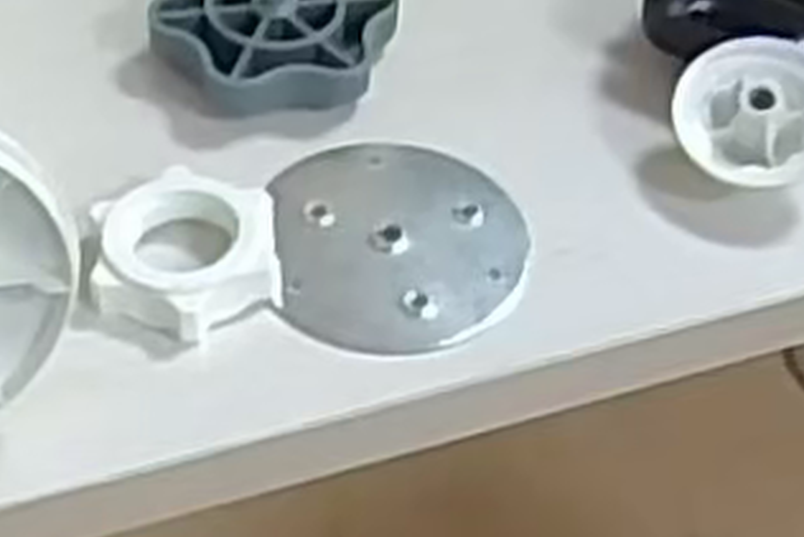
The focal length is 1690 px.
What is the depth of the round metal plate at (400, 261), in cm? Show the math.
Edges: (275, 248), (531, 248)
Real size ~ 7.5 cm
Size in pixels = 531 - 275 = 256 px
Depth = focal length * real size / size in pixels = 1690 * 7.5 / 256 = 49.5 cm
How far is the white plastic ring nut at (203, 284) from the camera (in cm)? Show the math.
Edges: (90, 271), (280, 270)
Real size ~ 5.4 cm
Size in pixels = sqrt((280 - 90)**2 + (271 - 270)**2) = 190 px
Depth = focal length * real size / size in pixels = 1690 * 5.4 / 190 = 48.0 cm
